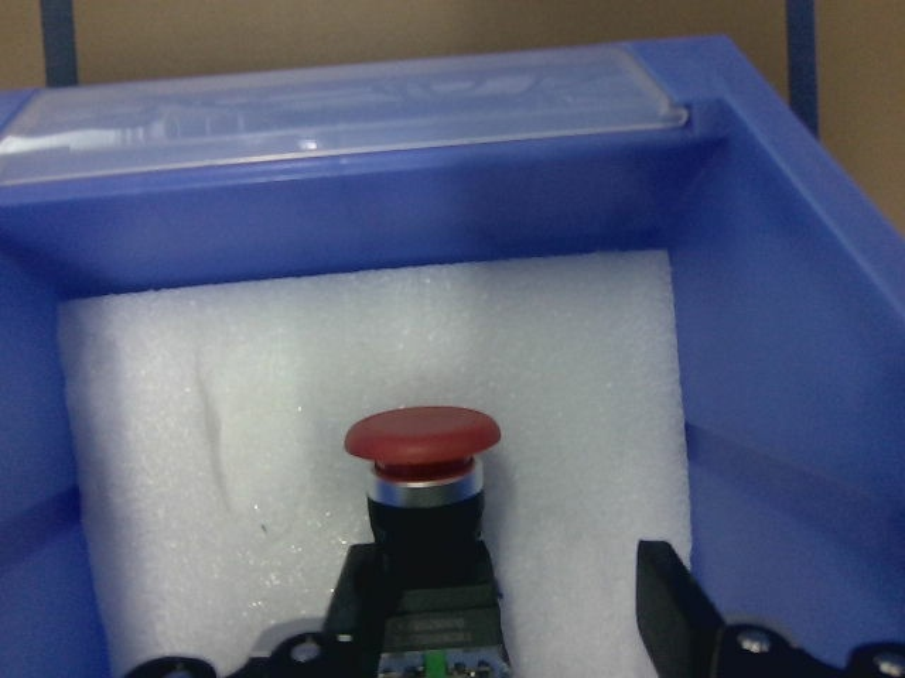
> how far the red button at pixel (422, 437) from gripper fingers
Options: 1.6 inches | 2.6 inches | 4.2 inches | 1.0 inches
1.6 inches
